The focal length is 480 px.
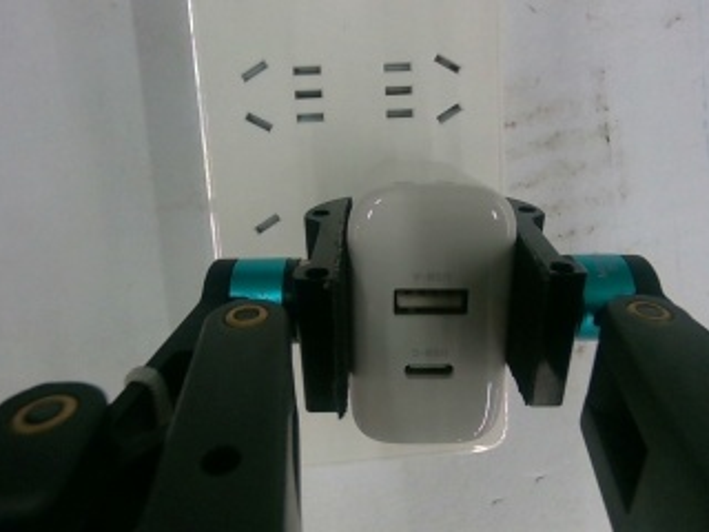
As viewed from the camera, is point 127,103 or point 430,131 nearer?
point 430,131

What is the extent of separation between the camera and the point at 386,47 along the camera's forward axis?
0.134 metres

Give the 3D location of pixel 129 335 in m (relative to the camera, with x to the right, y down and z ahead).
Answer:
(-0.079, 0.025, 0.174)

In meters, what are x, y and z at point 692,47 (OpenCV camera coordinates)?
(0.121, -0.078, 0.165)

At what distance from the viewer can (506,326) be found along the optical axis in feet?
0.322

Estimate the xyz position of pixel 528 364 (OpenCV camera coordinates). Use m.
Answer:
(0.033, 0.019, 0.090)

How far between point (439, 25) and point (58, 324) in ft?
0.522

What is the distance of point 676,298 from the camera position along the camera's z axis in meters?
0.178

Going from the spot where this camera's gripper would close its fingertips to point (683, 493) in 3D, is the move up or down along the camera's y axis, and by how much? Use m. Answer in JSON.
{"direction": "down", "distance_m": 0.018}

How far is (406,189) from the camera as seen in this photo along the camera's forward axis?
0.094m

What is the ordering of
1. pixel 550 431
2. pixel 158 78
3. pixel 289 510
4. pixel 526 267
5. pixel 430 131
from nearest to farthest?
pixel 289 510, pixel 526 267, pixel 430 131, pixel 158 78, pixel 550 431

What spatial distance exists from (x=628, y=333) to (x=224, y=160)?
11.0 cm

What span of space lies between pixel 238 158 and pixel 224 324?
76 mm

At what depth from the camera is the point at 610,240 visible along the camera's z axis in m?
0.174

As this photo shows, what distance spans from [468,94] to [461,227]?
0.062 m

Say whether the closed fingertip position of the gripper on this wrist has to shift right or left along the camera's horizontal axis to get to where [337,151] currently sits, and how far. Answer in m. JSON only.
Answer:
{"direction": "left", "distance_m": 0.020}

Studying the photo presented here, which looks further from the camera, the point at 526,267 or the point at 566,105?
the point at 566,105

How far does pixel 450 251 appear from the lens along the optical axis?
3.68 inches

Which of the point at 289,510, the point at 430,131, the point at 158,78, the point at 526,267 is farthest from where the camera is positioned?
the point at 158,78

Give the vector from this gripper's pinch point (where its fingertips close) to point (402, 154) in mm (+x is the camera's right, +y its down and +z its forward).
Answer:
(-1, -39, 26)

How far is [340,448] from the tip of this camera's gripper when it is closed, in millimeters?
66

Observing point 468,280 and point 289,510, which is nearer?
point 289,510

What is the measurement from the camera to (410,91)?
13.6 centimetres

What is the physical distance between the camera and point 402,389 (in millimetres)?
102

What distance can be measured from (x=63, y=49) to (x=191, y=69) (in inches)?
1.60

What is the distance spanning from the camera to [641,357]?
0.204 feet

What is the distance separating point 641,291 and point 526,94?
0.346 ft
